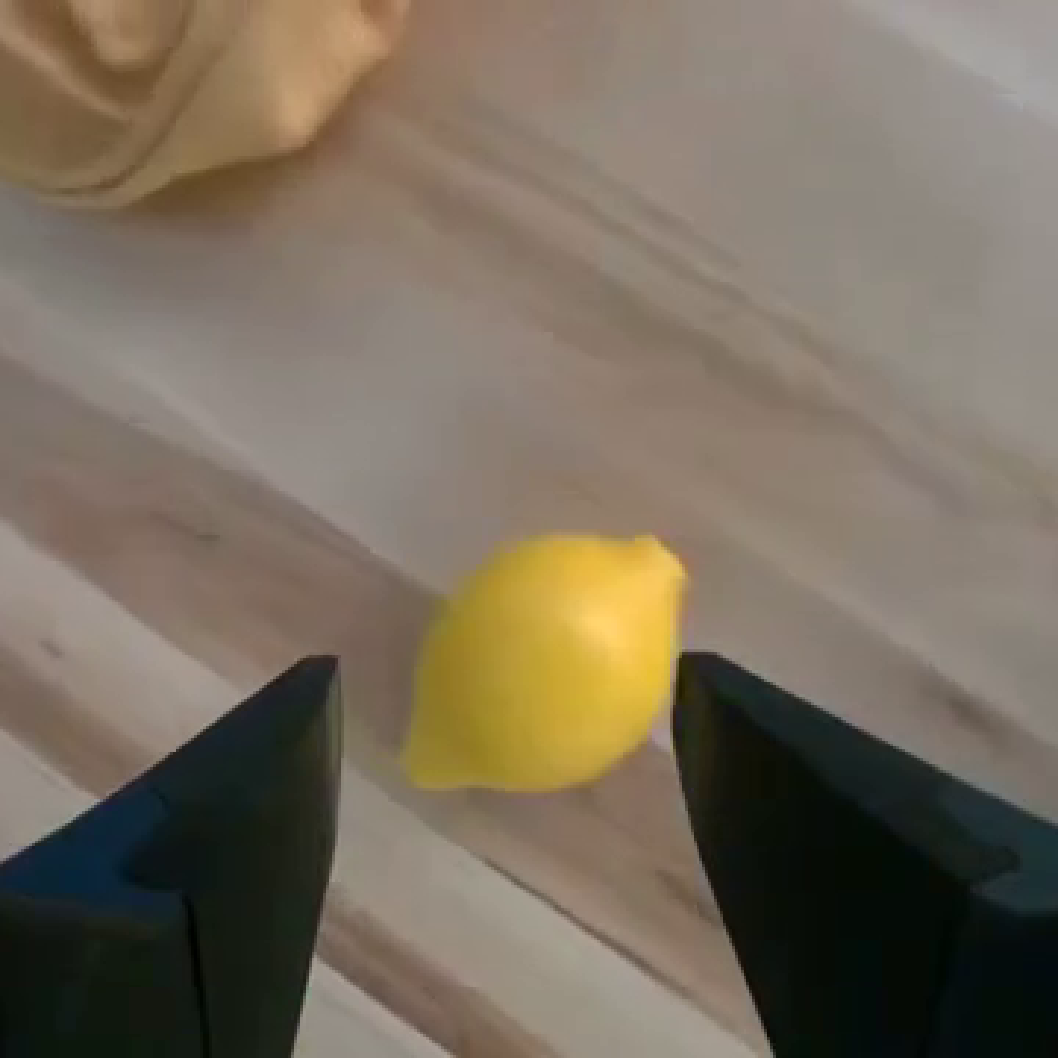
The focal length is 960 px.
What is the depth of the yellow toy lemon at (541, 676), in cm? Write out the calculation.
True size ≈ 4.5 cm
Edge pixels: (537, 787), (547, 535)
Size in the image = √((547 − 537)² + (787 − 535)²) = 252 px
Distance from the camera = focal length × true size ÷ size in the image = 960 × 4.5 ÷ 252 = 17.1 cm
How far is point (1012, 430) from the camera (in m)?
0.176
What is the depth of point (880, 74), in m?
0.172
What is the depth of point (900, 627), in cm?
18.5
